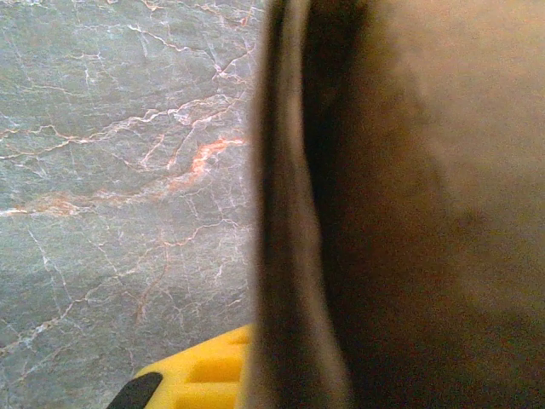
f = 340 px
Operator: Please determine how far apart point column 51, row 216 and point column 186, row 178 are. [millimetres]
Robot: About 67 millimetres
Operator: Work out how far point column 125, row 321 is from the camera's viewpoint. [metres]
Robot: About 0.152 metres
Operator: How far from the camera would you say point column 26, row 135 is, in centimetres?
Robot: About 14.4 centimetres
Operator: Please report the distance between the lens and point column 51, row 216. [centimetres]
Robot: About 14.3 centimetres
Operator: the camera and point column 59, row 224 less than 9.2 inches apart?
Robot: Yep
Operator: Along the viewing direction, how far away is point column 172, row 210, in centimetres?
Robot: About 17.7 centimetres
